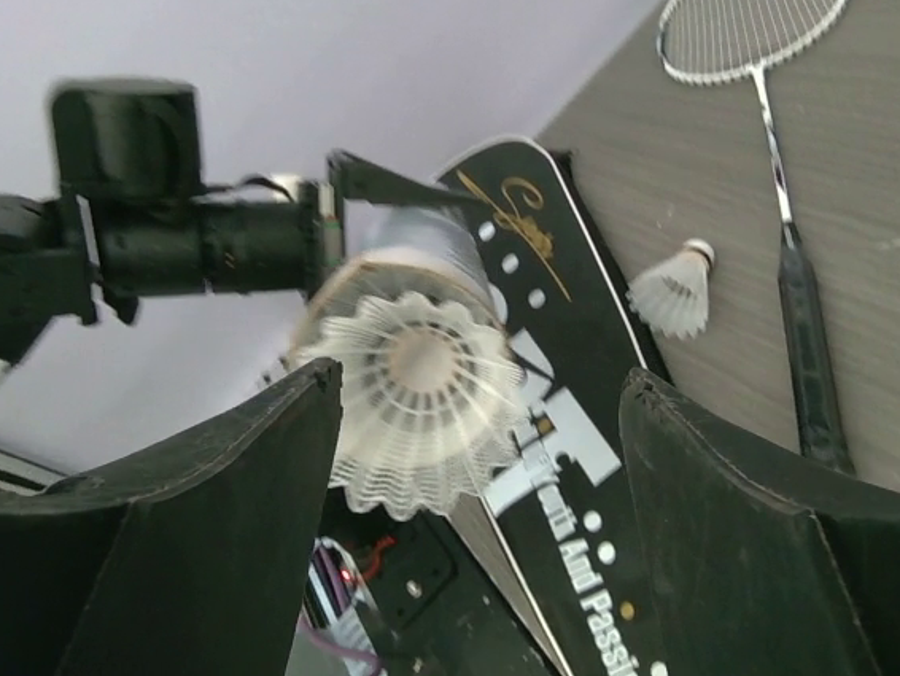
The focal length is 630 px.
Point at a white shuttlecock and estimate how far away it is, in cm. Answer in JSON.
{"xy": [668, 296], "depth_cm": 48.1}
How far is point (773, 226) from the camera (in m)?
0.496
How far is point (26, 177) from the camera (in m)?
0.568
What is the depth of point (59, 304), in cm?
30.9
